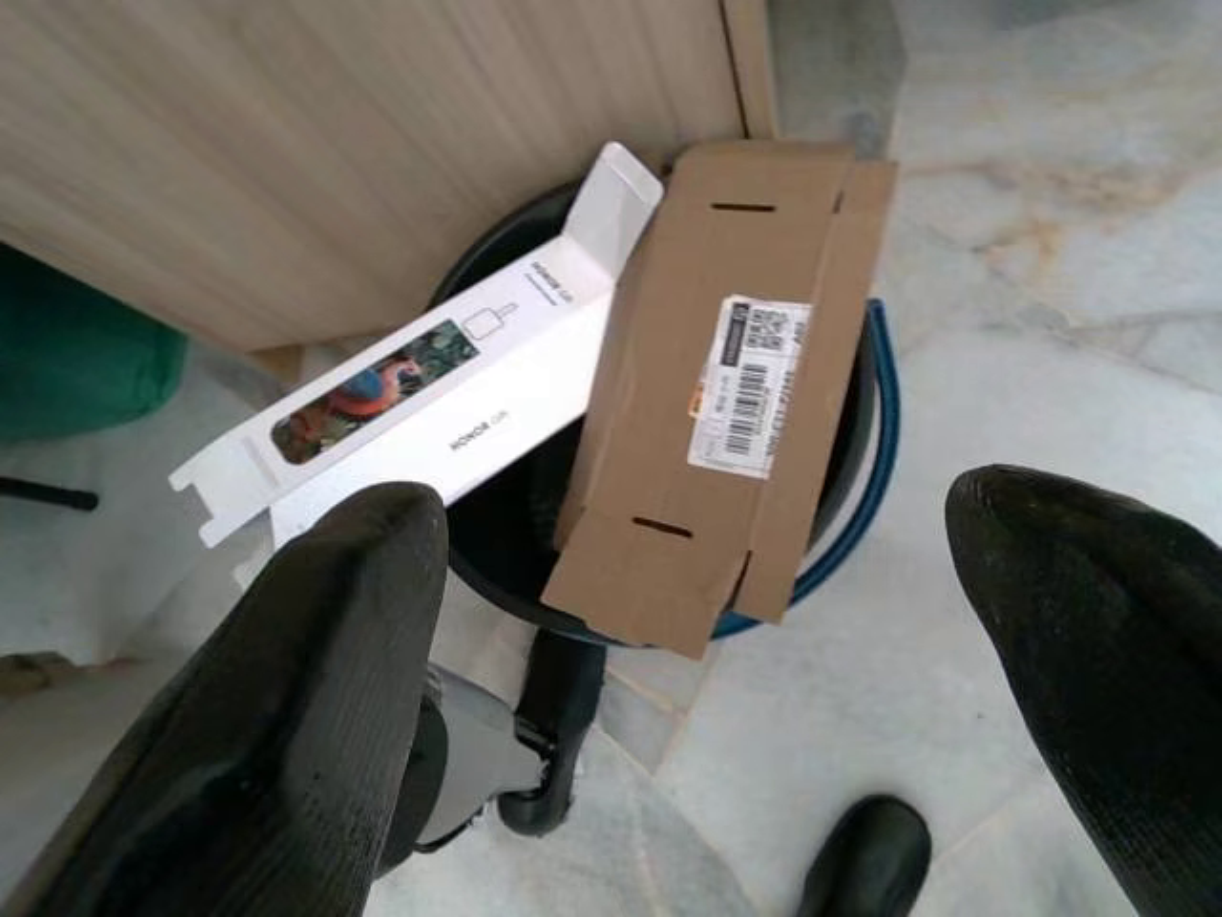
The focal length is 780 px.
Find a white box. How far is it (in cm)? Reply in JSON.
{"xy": [520, 335], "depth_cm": 50.0}
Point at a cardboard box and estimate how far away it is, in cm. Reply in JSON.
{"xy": [697, 476], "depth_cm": 39.9}
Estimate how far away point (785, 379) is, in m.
0.39
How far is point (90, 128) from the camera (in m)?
0.47
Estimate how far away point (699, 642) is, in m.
0.37
